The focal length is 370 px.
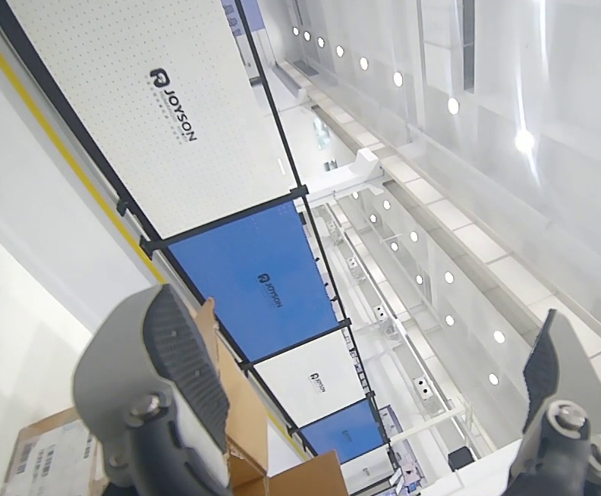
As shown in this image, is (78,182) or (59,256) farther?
(78,182)

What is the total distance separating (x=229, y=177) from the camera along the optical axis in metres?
2.542

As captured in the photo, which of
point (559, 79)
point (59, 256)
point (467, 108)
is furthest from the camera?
point (467, 108)

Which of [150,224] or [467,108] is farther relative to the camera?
[467,108]

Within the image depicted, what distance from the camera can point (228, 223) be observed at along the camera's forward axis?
8.900ft

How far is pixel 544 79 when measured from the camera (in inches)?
288.41

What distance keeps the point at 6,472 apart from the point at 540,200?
33.195 feet

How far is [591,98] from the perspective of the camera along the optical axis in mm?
6445

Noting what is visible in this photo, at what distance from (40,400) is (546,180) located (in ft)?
32.343

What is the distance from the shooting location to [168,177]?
2478 millimetres

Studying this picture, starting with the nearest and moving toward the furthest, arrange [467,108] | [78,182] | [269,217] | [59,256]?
[59,256]
[78,182]
[269,217]
[467,108]

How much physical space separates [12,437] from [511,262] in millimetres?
10255

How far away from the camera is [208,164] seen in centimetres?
248.1

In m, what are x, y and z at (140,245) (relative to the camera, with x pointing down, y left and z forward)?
(-0.010, 1.055, 2.612)

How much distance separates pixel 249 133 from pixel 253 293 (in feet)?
4.141

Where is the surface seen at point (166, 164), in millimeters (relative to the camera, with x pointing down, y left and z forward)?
(-503, 804, 2431)

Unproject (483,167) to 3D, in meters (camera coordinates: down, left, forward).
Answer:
(-2.327, -5.112, 9.862)

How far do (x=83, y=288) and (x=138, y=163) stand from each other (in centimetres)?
90.3

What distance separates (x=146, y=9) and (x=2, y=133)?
894mm

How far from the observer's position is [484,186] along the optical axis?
9647mm

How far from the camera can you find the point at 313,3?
47.899ft

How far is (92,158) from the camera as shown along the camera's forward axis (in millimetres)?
2344

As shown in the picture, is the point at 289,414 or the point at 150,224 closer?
the point at 150,224
